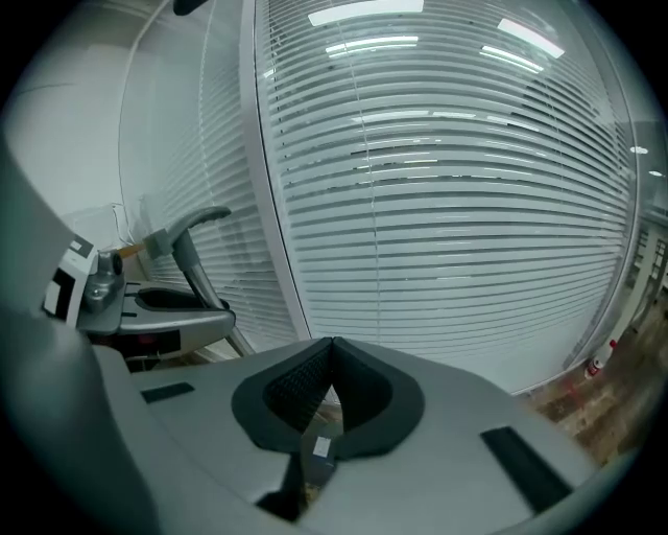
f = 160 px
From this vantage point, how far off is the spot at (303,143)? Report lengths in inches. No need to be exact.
8 in
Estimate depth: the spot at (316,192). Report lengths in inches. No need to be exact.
10 in
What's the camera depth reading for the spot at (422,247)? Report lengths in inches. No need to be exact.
9 in
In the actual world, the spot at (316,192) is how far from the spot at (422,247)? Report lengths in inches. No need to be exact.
8 in
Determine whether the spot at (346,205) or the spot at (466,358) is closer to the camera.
the spot at (346,205)
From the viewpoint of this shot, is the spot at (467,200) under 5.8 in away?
nope
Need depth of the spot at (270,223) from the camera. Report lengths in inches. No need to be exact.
10 in
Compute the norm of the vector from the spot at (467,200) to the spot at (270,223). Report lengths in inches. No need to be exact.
13 in
